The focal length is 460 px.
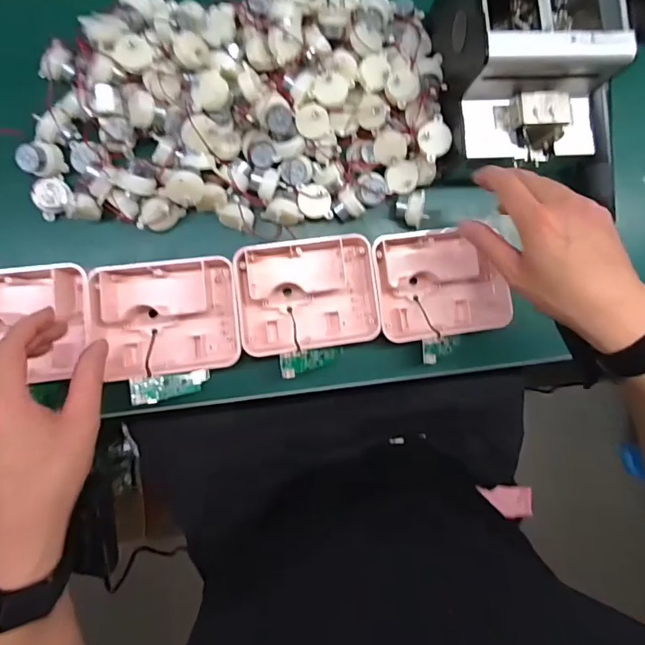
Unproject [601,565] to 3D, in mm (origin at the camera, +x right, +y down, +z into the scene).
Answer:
(328, 274, 571)

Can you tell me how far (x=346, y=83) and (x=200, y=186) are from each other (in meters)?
0.168

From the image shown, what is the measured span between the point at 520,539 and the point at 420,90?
0.472 m

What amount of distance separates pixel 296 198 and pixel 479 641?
472mm

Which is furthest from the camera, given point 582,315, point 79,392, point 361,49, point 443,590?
point 443,590

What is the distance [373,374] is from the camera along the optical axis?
0.475 metres

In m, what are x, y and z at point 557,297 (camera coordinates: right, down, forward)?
(0.163, -0.020, 0.307)

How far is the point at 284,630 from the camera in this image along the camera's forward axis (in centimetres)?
52.2

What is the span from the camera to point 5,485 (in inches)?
12.39

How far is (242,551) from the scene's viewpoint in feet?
1.758

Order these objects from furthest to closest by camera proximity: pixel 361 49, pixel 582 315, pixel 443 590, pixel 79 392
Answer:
pixel 443 590 → pixel 361 49 → pixel 79 392 → pixel 582 315

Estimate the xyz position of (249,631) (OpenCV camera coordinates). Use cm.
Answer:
(-6.9, 29.4, 51.3)

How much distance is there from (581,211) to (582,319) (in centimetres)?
7.3

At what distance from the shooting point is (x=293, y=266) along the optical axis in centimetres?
45.4

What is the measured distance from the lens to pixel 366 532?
56.4 centimetres

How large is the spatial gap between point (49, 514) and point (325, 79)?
1.305ft

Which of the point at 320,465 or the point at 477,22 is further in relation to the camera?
the point at 320,465

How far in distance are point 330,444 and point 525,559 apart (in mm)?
234

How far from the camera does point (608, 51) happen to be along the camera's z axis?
1.041ft

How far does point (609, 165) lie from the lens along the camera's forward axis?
1.374 feet

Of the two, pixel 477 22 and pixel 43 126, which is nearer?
pixel 477 22

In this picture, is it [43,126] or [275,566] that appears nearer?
[43,126]

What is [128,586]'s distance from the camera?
621mm
